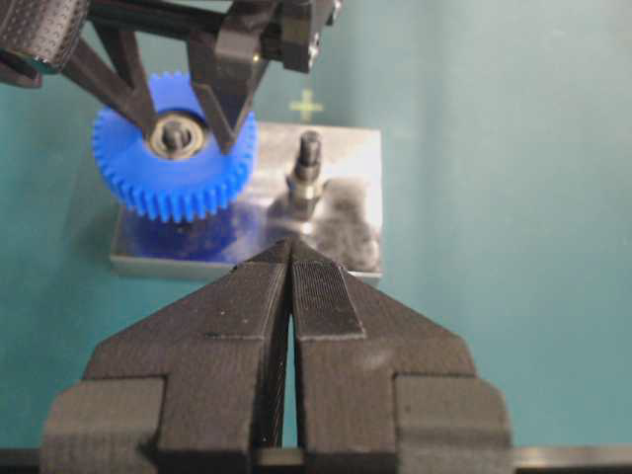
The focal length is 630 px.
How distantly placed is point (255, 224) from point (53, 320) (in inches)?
4.86

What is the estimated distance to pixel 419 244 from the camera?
0.382 m

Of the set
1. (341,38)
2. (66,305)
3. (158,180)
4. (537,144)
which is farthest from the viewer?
(341,38)

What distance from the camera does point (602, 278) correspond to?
377 millimetres

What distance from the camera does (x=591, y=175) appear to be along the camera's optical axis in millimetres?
412

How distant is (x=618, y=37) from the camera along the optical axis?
0.473 metres

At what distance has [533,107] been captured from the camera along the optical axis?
436 mm

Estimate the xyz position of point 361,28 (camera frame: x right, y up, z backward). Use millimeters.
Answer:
(42, 151, -462)

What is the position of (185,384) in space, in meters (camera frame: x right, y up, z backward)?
(-0.015, -0.019, -0.080)

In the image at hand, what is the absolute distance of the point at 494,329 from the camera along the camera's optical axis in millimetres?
359

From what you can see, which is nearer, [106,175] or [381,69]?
[106,175]

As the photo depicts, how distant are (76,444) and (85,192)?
33.5 cm

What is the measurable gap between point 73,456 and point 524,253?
0.350m

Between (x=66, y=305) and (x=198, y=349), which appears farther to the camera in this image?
(x=66, y=305)

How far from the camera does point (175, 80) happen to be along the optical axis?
339mm

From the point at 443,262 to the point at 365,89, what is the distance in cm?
13.7

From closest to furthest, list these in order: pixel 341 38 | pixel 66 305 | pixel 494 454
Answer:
pixel 494 454 < pixel 66 305 < pixel 341 38

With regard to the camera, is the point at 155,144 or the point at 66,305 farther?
the point at 66,305

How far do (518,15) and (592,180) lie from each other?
15.0 centimetres

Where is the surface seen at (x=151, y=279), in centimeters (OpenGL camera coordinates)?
(-8.8, -2.7, -36.2)

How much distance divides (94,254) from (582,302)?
28.8cm

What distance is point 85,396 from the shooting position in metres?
0.078

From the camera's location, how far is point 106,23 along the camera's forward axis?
10.33 inches
